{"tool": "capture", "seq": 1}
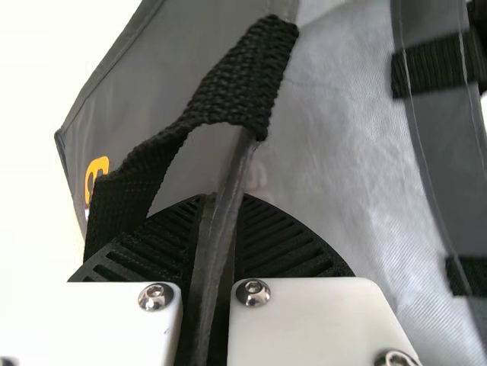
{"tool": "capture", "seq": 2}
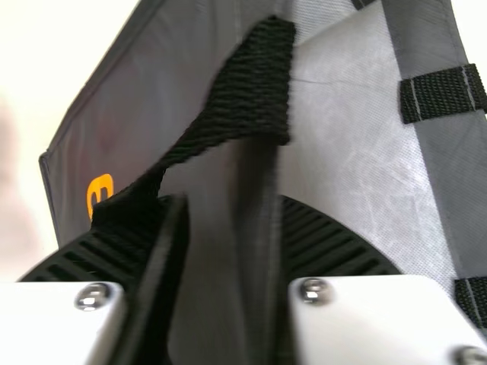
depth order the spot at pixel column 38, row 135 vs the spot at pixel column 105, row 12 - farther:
the spot at pixel column 105, row 12
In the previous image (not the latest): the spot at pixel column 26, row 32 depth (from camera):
0.41 metres
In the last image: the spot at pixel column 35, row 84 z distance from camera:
0.41 metres
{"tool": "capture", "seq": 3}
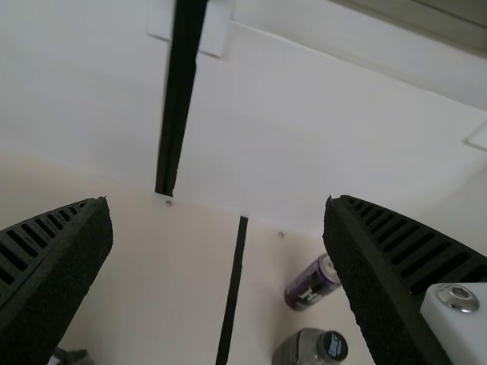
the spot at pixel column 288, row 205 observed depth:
0.66 metres
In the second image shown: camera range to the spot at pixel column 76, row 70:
0.43 metres
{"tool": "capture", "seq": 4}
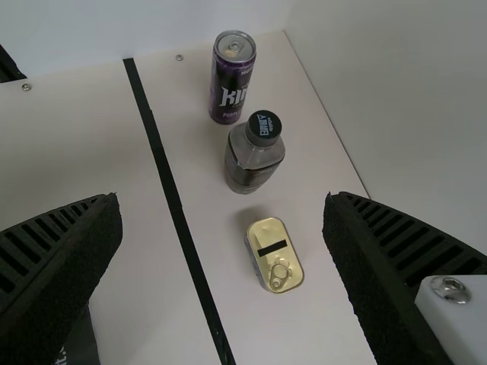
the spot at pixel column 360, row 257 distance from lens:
0.08 metres
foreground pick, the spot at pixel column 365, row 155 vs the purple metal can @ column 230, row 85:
the purple metal can @ column 230, row 85
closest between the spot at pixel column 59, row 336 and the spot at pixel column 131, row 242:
the spot at pixel column 59, row 336
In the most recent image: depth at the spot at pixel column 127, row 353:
0.38 metres
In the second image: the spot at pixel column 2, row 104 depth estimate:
0.38 metres
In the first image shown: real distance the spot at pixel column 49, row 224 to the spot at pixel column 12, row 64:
0.22 metres
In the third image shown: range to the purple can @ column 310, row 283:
0.53 metres
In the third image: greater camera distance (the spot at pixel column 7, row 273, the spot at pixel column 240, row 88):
the spot at pixel column 240, row 88
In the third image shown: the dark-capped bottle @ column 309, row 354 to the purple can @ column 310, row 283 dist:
0.12 metres
